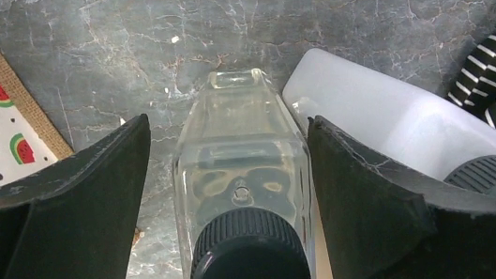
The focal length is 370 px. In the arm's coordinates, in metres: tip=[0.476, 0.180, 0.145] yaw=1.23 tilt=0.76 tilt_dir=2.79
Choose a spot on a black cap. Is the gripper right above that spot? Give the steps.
Black cap: pixel (249, 263)
Where the gripper would land: (227, 87)
Gap right in the image ~ 0.006 m
Gap up in the image ~ -0.020 m
Image right, in the arm's axes = (cos(yaw), sin(yaw)) = (cos(1.23), sin(1.23)) = (0.334, 0.942)
Image up, in the arm's axes = (-sin(yaw), cos(yaw)) = (-0.942, 0.334)
Move = gap right * image right + gap up * image up = 0.006 * (0.334, 0.942) + (-0.020) * (-0.942, 0.334) = (0.021, -0.001) m
New position = tip + move = (0.476, 0.180) + (0.021, -0.001) = (0.497, 0.179) m
Length of the move = sqrt(0.021**2 + (-0.001)**2) = 0.021 m
Lined up (within 0.02 m)? 0.021 >= 0.02, so no
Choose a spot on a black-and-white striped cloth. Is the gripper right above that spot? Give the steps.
Black-and-white striped cloth: pixel (491, 87)
Where the gripper would land: (227, 87)
Gap right in the image ~ 0.184 m
Gap up in the image ~ 0.003 m
Image right, in the arm's axes = (cos(yaw), sin(yaw)) = (cos(1.23), sin(1.23)) = (0.334, 0.942)
Image up, in the arm's axes = (-sin(yaw), cos(yaw)) = (-0.942, 0.334)
Move = gap right * image right + gap up * image up = 0.184 * (0.334, 0.942) + 0.003 * (-0.942, 0.334) = (0.059, 0.174) m
New position = tip + move = (0.476, 0.180) + (0.059, 0.174) = (0.535, 0.354) m
Length of the move = sqrt(0.059**2 + 0.174**2) = 0.184 m
Lined up (within 0.02 m)? 0.184 >= 0.02, so no
